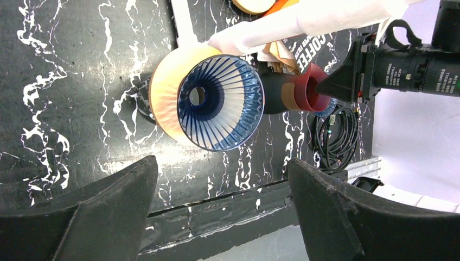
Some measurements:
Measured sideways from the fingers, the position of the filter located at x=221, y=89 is 0.3 centimeters to the left.
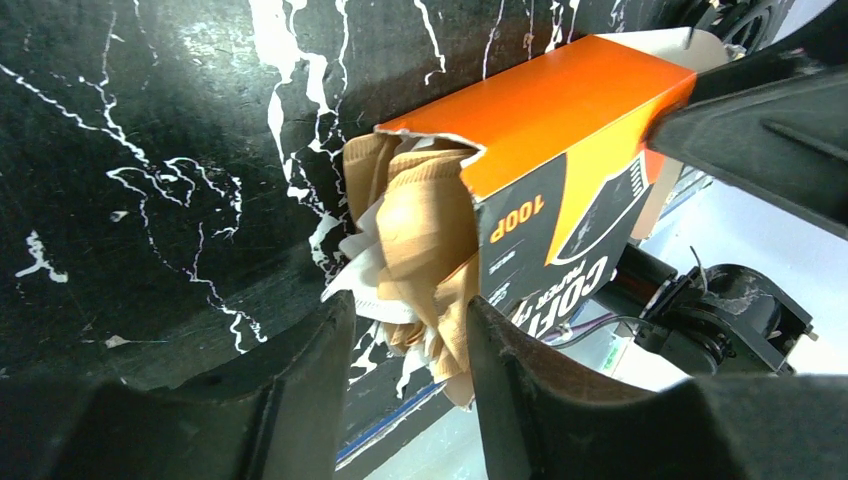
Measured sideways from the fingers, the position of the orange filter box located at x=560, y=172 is 5.1 centimeters to the right.
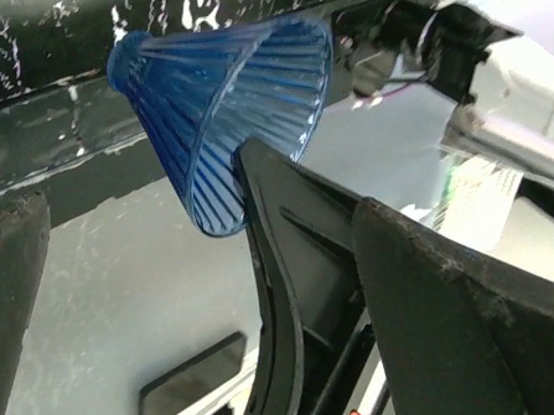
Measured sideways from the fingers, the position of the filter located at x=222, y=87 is 0.7 centimeters to the right.
